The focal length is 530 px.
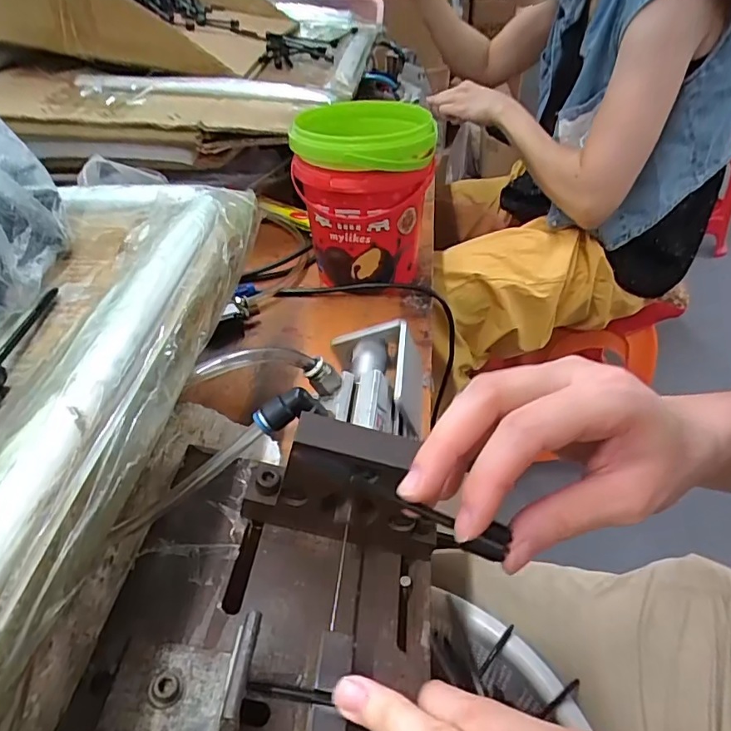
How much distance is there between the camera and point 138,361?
0.234 metres

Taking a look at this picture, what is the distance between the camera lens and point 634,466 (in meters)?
0.206

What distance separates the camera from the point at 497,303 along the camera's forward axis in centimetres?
75.3

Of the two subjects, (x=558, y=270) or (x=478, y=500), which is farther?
(x=558, y=270)

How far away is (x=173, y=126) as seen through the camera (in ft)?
1.951

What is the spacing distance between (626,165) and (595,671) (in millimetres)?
599

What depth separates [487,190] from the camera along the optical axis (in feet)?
3.838

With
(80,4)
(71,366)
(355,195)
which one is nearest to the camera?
(71,366)

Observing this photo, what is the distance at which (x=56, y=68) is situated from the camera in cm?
70.1

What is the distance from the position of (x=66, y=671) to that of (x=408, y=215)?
16.65 inches

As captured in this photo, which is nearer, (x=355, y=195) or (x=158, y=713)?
(x=158, y=713)

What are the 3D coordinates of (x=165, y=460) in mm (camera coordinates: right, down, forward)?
(-118, 56, 310)

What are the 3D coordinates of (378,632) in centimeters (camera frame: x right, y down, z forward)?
(0.6, 12.9, 25.4)

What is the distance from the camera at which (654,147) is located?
694 millimetres

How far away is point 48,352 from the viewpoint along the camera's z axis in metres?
0.252

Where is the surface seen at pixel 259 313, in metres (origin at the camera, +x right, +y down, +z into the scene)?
(-0.103, -0.050, 0.513)

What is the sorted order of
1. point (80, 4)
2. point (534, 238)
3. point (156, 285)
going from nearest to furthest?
point (156, 285) → point (80, 4) → point (534, 238)

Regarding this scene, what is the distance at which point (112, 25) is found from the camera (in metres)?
0.677

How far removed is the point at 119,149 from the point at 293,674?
2.122ft

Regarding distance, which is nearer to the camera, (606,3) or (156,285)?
(156,285)

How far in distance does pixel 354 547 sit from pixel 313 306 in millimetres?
296

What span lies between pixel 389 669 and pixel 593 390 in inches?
6.18

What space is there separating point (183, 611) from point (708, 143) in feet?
2.838
